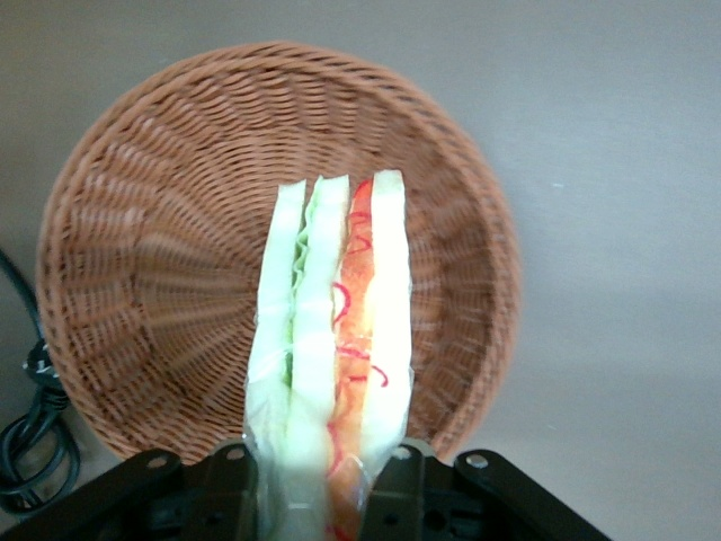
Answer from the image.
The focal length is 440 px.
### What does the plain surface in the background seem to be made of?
It looks like smooth grey metal.

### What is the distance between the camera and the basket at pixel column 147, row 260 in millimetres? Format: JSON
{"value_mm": 302}

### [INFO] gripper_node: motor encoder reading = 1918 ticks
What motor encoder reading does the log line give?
1918 ticks

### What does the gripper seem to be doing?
It seems to be putting a wrapped sandwich into a basket or picking it up from there.

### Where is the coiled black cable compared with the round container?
To the left of it

